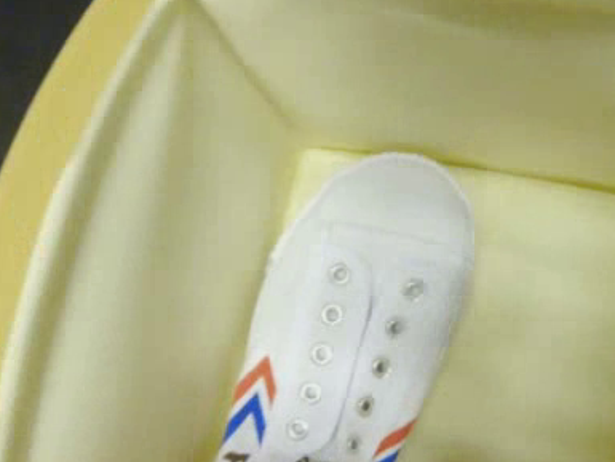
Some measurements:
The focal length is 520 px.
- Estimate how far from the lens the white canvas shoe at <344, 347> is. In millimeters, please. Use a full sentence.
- The white canvas shoe at <344, 347> sits 208 millimeters from the camera.
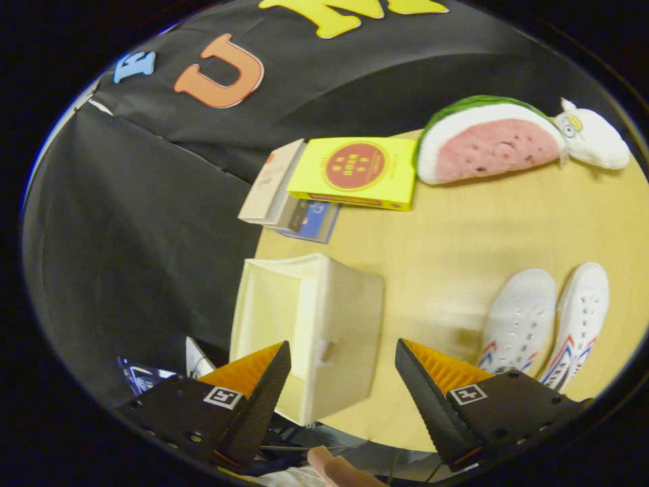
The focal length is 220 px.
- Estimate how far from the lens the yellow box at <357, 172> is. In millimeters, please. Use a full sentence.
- The yellow box at <357, 172> sits 402 millimeters from the camera.
